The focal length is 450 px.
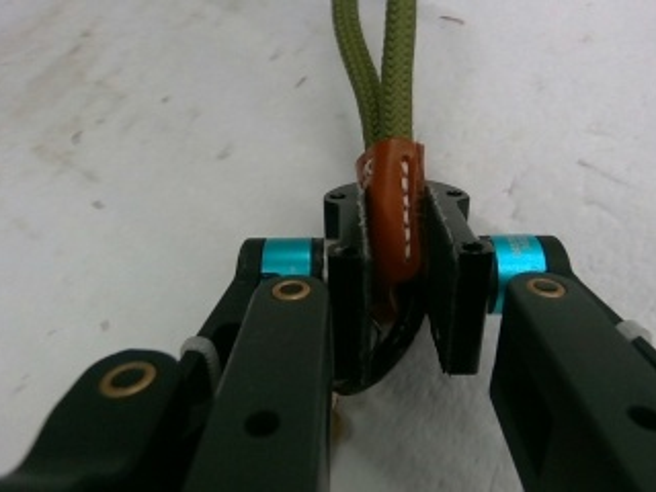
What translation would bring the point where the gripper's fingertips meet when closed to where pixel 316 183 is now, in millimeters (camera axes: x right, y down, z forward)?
(-19, -24, 12)

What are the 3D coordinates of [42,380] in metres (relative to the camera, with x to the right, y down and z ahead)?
(-0.072, 0.034, 0.117)

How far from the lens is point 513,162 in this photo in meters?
0.115

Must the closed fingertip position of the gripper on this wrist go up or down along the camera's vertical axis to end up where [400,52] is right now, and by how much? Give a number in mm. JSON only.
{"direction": "up", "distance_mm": 47}

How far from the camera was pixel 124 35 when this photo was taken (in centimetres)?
16.0

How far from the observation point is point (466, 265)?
0.072 metres

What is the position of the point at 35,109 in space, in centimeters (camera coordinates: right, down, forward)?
(-9.7, -4.6, 15.4)

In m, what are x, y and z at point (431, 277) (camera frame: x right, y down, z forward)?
(0.020, 0.006, 0.087)

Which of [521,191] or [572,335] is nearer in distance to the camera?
[572,335]

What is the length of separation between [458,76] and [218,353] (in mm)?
103

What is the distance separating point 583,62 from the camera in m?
0.123

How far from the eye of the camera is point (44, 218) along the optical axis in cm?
13.6

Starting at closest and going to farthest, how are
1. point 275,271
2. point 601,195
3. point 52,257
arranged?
point 275,271
point 601,195
point 52,257

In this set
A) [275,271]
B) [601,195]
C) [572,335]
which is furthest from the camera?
[601,195]

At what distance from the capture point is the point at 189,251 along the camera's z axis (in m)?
0.123

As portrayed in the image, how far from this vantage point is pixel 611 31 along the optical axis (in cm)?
12.5

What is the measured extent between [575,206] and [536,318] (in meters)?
0.058

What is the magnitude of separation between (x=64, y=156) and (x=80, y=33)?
53 millimetres

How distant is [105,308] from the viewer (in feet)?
0.398

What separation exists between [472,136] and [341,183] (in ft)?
0.126

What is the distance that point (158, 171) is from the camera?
0.443 ft

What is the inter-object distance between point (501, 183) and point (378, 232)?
44 mm

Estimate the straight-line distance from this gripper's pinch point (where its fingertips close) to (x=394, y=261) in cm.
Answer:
2.2

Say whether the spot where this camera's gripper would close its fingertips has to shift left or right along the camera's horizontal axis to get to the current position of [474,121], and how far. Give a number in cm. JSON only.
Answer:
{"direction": "right", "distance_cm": 2.5}

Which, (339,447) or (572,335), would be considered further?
(339,447)

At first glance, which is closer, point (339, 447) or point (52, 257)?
point (339, 447)

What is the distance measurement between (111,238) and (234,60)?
68 mm
